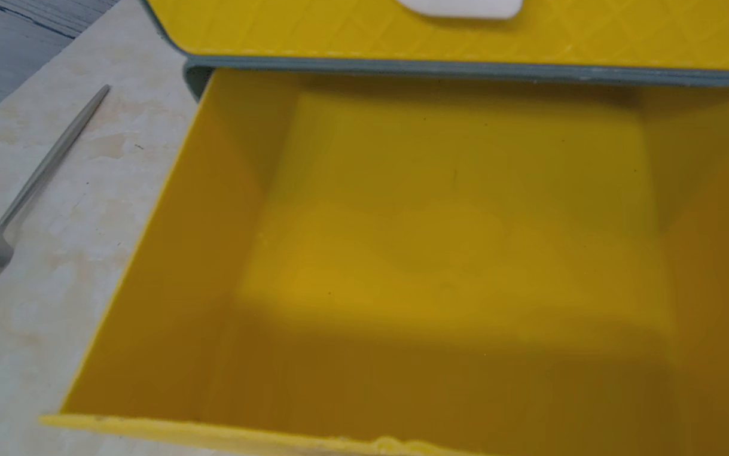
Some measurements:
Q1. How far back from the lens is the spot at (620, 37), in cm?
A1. About 11.3 centimetres

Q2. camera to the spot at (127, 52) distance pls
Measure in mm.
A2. About 455 millimetres

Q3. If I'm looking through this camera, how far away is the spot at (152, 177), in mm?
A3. About 351 millimetres

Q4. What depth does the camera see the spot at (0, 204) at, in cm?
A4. About 36.6 centimetres

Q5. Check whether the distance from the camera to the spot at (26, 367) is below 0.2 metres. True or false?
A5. False

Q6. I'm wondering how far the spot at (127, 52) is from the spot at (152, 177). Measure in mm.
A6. About 179 millimetres

